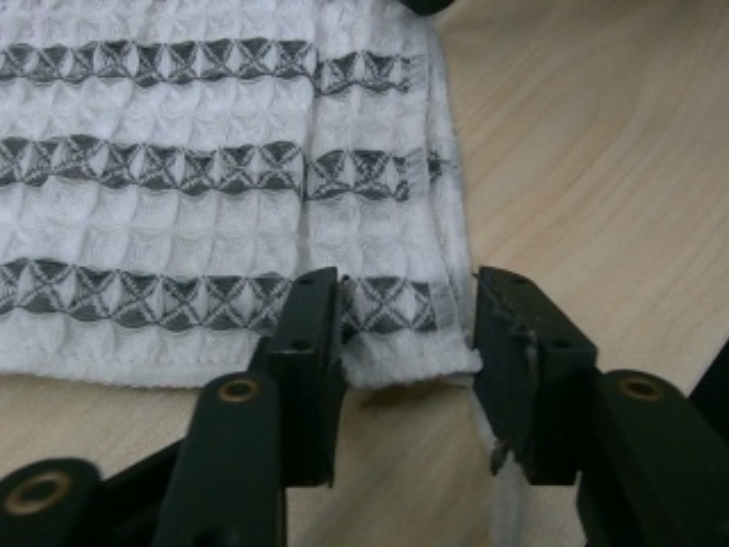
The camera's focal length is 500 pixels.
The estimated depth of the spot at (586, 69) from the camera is 139 millimetres.
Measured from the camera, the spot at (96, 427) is 107 millimetres away.
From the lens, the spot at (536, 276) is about 117 millimetres away.
